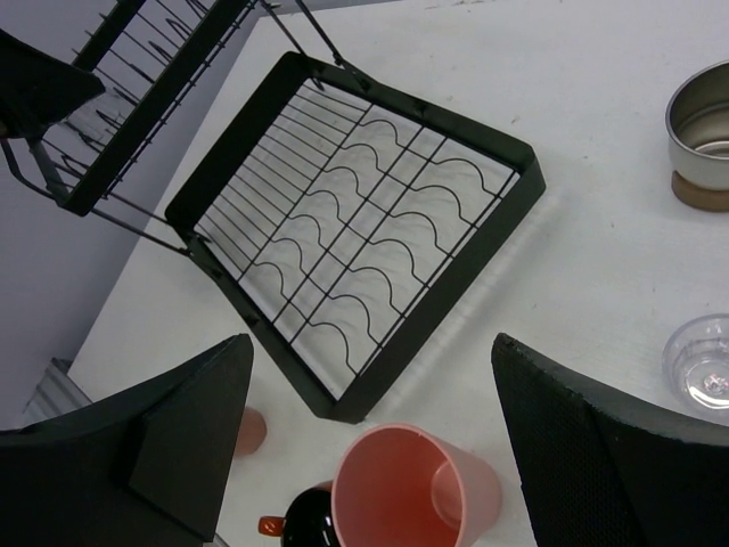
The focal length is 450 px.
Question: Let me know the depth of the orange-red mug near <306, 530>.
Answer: 370 mm

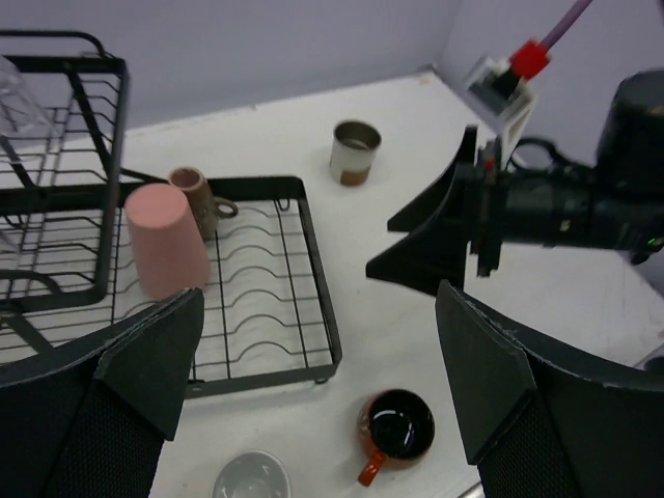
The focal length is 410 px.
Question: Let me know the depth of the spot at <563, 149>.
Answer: 770 mm

